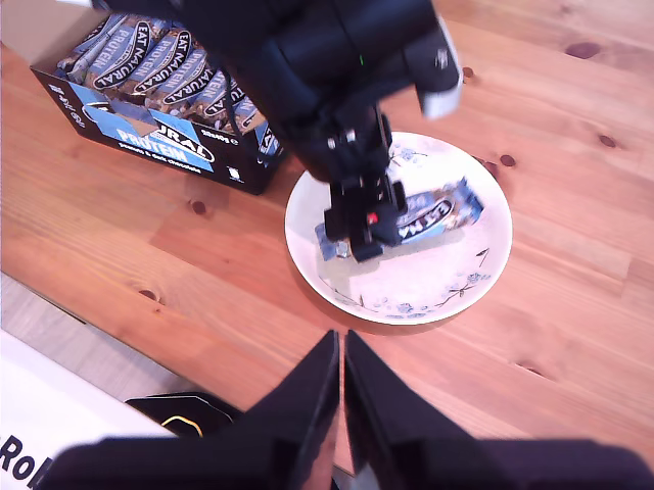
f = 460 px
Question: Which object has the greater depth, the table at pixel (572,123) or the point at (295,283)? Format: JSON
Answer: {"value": "table at pixel (572,123)"}

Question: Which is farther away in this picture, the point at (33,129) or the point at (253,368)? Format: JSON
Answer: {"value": "point at (33,129)"}

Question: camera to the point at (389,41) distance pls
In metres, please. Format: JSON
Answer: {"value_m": 0.227}

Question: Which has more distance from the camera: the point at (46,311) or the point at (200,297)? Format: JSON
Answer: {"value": "point at (46,311)"}

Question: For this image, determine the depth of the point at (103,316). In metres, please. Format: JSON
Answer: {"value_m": 0.409}

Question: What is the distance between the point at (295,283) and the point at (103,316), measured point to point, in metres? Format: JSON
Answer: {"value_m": 0.171}

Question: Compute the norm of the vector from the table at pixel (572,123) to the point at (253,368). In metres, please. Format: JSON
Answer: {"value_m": 0.406}

